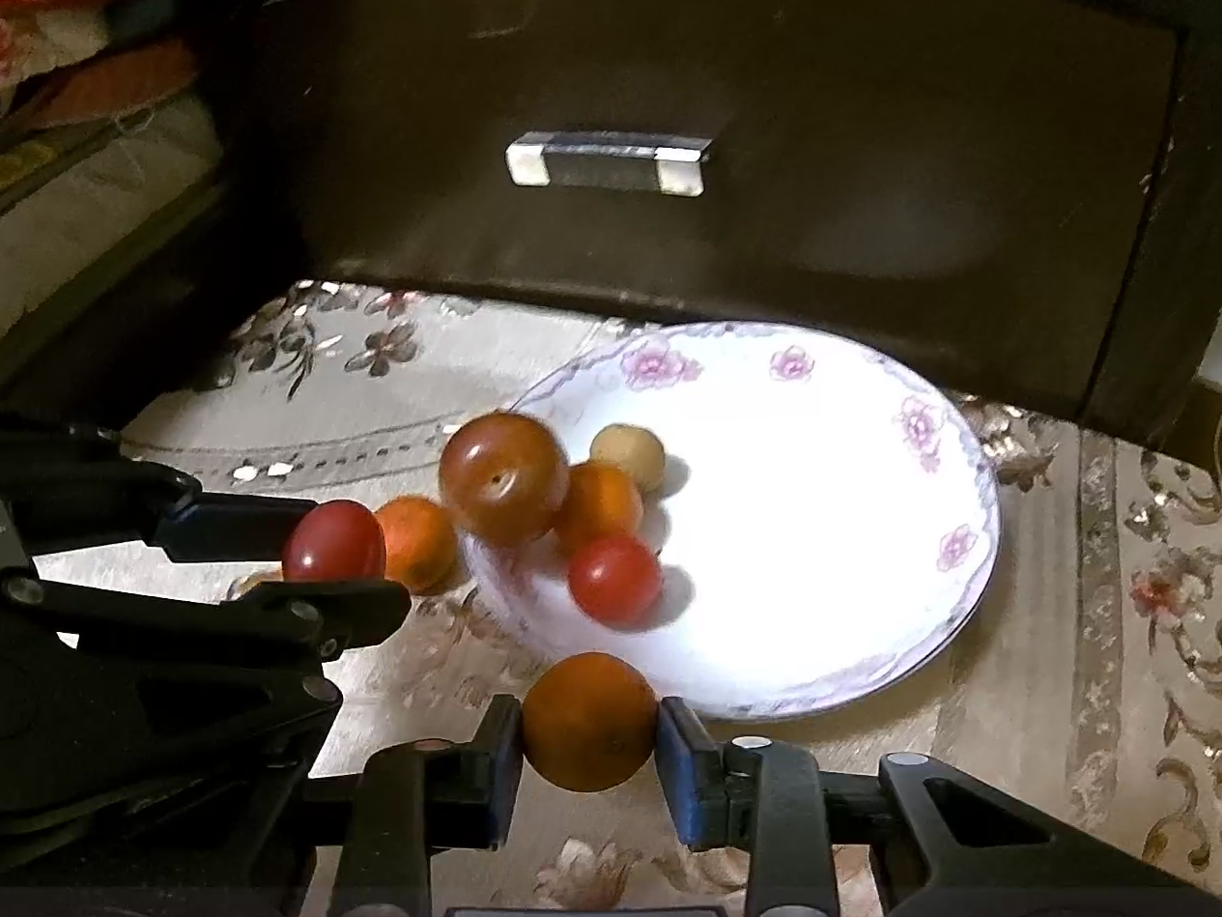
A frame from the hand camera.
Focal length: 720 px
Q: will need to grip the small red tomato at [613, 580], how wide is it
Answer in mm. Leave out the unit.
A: 29
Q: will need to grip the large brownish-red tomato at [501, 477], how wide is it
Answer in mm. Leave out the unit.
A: 40
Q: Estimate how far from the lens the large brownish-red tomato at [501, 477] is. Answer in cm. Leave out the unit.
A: 20.6
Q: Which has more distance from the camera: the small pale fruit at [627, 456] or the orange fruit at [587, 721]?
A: small pale fruit
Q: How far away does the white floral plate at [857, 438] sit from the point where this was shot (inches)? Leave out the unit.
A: 10.4
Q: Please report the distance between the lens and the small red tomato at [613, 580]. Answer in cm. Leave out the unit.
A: 21.4
